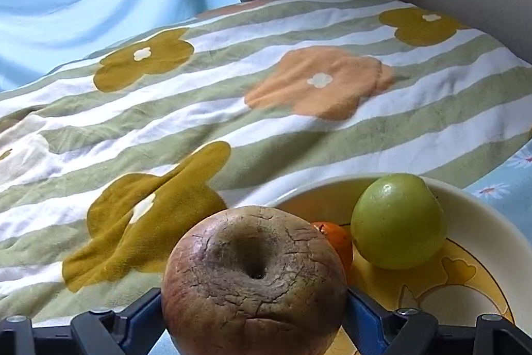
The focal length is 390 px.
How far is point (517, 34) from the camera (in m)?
0.76
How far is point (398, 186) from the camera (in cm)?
19.9
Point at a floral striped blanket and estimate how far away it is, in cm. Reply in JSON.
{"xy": [158, 118], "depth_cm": 71.7}
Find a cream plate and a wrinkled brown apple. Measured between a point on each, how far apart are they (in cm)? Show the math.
Cream plate: pixel (529, 278), depth ≈ 17.2 cm
Wrinkled brown apple: pixel (254, 296), depth ≈ 11.6 cm
Gap in the image plane ≈ 15.4 cm
Depth gap = 17.2 - 11.6 = 5.6 cm
Total distance = √(gap in the image plane² + depth gap²) = √(15.4² + 5.6²) = 16.4 cm
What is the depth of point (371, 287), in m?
0.21
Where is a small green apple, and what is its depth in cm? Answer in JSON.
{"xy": [398, 229], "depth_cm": 19.2}
